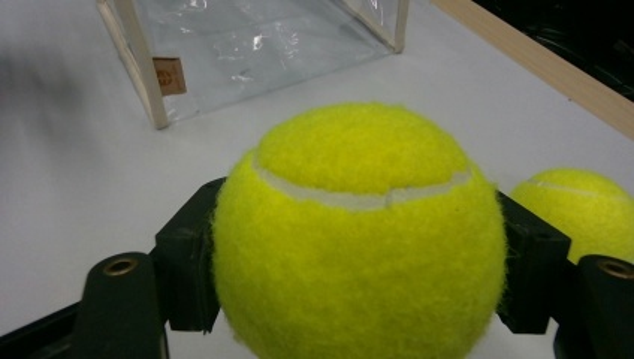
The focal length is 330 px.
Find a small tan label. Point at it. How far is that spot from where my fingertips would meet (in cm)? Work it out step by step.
Where the fingertips would meet: pixel (342, 198), depth ~ 11.2 cm
Small tan label: pixel (168, 75), depth ~ 22.6 cm
Ahead = object depth - fingertip depth = 22.6 - 11.2 = 11.4 cm
Right of the fingertips ~ -11.2 cm
Down from the fingertips ~ -7.9 cm
Distance = sqrt(ahead**2 + right**2 + down**2) = sqrt(11.4**2 + (-11.2)**2 + (-7.9)**2) = 17.8 cm
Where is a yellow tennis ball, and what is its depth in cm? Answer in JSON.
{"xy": [359, 240], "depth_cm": 5.3}
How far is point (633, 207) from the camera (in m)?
0.16
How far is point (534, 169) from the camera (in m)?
0.26
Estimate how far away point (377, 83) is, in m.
0.31
